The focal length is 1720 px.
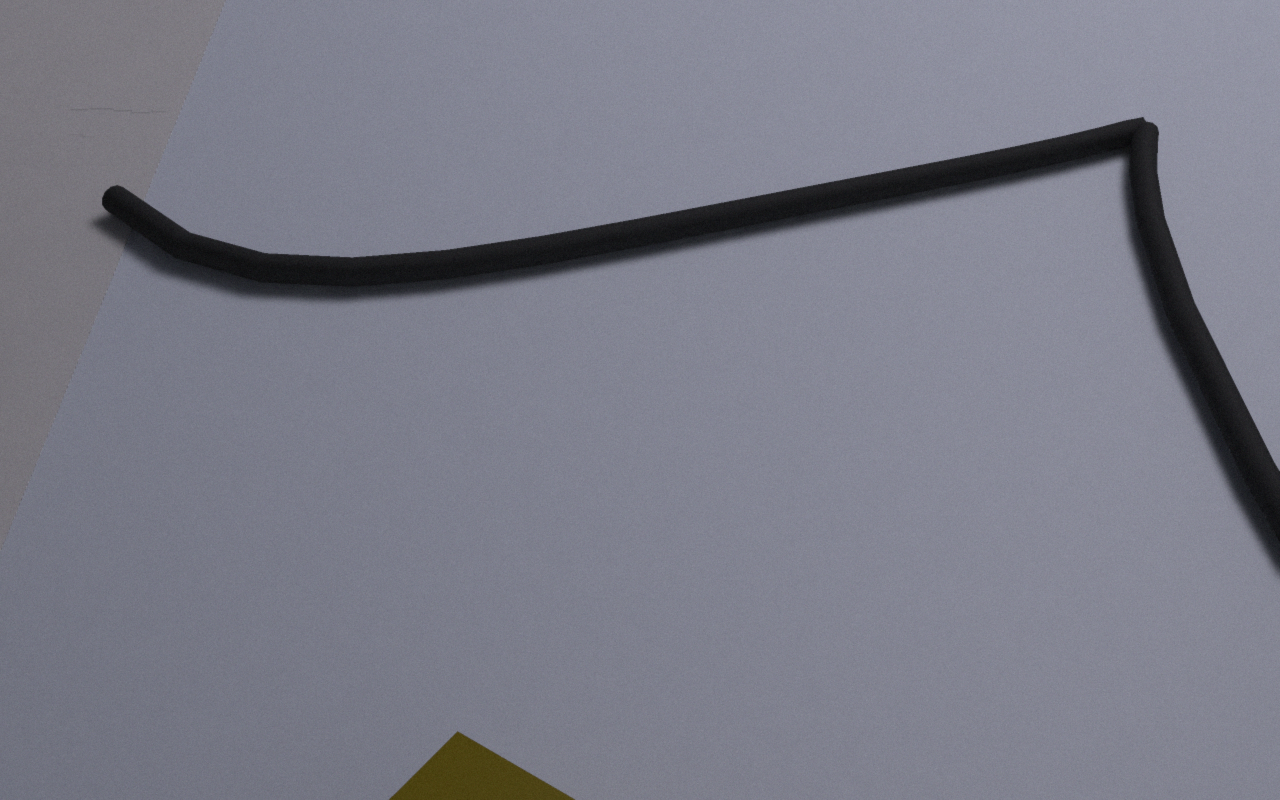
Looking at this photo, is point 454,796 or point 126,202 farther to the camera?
point 126,202

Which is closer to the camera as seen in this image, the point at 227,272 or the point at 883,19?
the point at 227,272

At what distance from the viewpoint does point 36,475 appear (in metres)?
0.25

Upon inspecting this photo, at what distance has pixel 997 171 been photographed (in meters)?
0.32

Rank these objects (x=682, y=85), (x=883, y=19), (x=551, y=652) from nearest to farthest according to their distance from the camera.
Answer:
1. (x=551, y=652)
2. (x=682, y=85)
3. (x=883, y=19)

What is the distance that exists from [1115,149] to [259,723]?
0.658 feet

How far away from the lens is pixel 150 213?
293 mm

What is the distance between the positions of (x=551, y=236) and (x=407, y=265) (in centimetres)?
2.5

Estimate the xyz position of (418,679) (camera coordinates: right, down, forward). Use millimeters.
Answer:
(-28, 36, 220)

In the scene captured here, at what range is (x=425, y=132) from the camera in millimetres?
328

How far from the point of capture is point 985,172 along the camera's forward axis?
1.039 feet

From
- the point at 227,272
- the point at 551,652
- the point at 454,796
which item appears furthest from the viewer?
the point at 227,272

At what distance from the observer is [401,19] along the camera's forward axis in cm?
36.4

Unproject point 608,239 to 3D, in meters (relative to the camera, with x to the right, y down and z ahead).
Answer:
(-0.005, -0.027, 0.293)

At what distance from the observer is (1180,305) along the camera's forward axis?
282mm

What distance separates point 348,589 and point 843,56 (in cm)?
17.9

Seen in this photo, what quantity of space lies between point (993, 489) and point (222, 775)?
11.6 cm

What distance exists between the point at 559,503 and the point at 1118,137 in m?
0.14

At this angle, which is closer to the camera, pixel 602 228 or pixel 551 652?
pixel 551 652

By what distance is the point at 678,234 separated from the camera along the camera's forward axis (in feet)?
0.98

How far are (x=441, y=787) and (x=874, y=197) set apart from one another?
159 millimetres

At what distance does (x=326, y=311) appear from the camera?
28.1 cm

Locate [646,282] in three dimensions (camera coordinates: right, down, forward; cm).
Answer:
(0.1, -2.0, 29.1)
